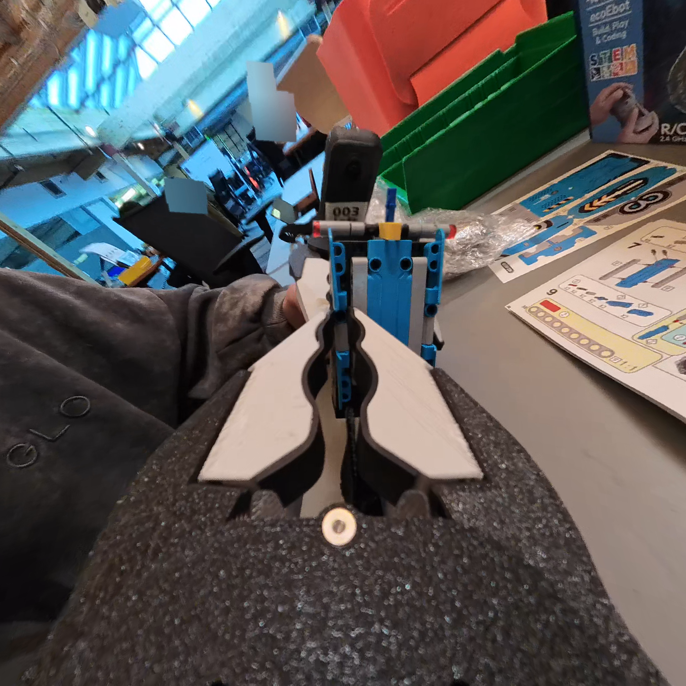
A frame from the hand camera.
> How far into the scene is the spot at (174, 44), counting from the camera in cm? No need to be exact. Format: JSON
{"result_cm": 466}
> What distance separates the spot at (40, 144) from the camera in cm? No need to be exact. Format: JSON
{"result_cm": 441}
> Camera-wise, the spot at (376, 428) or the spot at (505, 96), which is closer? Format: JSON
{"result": "spot at (376, 428)"}
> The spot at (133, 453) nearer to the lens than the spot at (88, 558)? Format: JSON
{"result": false}
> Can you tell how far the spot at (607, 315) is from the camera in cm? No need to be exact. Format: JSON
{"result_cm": 20}
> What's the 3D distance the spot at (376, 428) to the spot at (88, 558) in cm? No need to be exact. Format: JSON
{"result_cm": 32}
